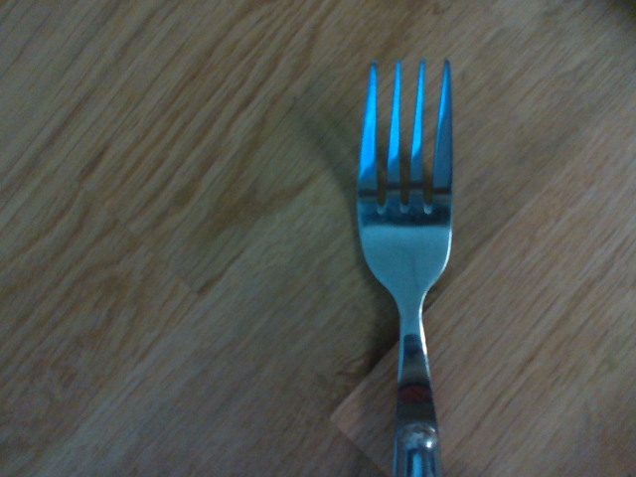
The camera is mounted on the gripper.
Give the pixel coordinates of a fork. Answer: (406, 238)
